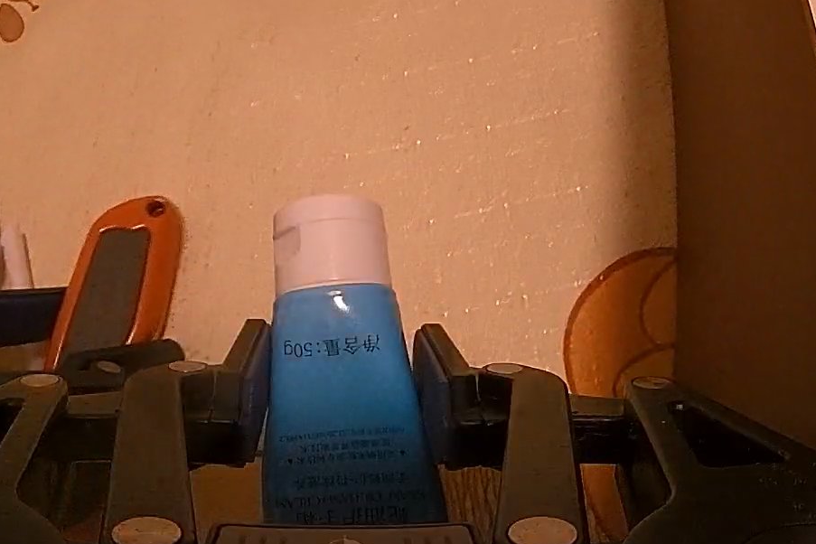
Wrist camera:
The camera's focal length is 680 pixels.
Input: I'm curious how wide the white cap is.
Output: 24 mm
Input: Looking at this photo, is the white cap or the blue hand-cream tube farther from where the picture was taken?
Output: the white cap
